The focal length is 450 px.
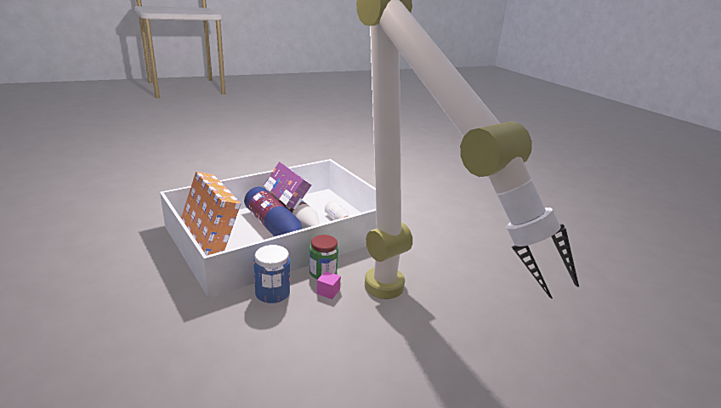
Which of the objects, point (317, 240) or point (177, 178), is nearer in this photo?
point (317, 240)

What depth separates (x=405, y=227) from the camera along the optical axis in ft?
3.749

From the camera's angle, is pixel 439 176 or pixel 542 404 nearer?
pixel 542 404

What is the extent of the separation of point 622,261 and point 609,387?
1.882 feet

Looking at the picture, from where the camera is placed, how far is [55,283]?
1.139 metres

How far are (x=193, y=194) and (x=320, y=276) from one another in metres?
0.486

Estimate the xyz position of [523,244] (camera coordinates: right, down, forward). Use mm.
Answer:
(271, 67, 756)

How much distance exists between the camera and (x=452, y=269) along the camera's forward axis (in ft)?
4.298

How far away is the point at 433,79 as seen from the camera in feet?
2.724

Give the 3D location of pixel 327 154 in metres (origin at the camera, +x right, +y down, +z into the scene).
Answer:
(-0.148, -0.224, 2.047)

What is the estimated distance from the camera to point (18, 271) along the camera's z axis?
1.170 m

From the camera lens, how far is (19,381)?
87.8 centimetres

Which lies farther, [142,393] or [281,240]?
[281,240]

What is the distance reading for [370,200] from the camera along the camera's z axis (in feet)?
4.946

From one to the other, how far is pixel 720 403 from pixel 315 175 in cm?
127.2

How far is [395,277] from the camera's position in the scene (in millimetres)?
1181

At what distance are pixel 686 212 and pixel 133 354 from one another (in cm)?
193.8
